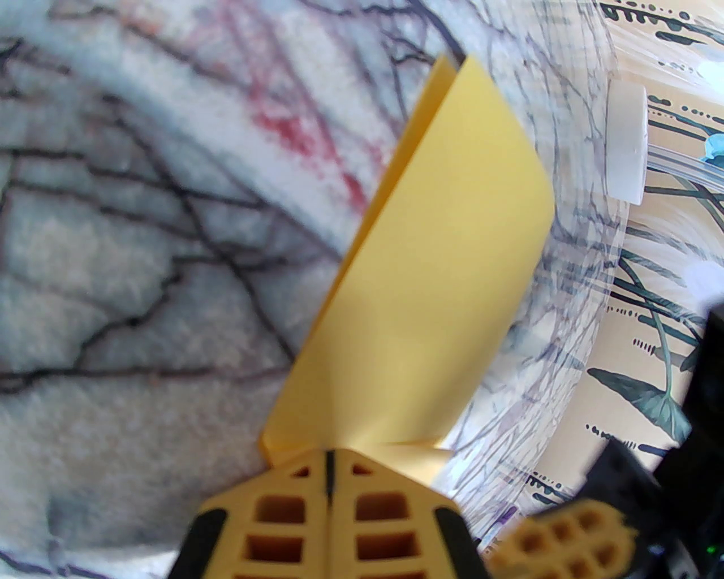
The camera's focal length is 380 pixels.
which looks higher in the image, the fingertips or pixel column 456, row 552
the fingertips

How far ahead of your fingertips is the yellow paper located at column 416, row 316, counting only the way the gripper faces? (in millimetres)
20 millimetres

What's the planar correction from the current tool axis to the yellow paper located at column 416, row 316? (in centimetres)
2.9 centimetres right / 2.9 centimetres up

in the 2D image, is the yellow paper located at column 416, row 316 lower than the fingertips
no

